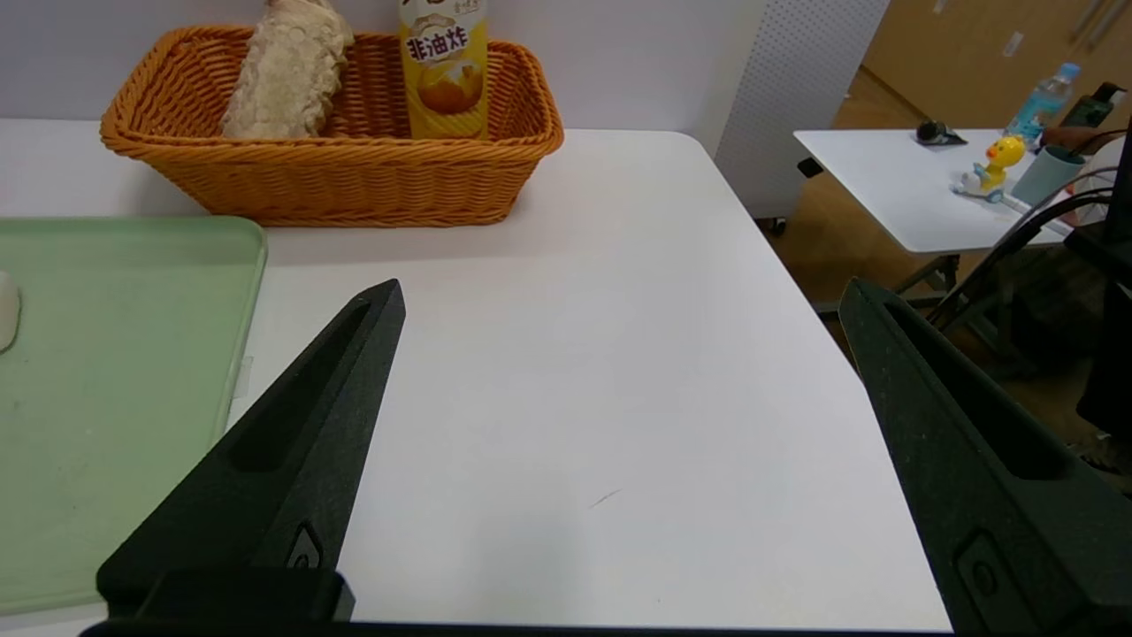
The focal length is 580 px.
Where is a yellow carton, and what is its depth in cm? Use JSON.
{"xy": [462, 120], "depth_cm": 44.0}
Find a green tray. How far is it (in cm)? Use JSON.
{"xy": [139, 286], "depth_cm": 37.3}
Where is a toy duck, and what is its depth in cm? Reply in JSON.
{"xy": [980, 182], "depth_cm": 112.3}
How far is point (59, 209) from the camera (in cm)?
42.5
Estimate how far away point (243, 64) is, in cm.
44.0
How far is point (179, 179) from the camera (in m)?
0.373
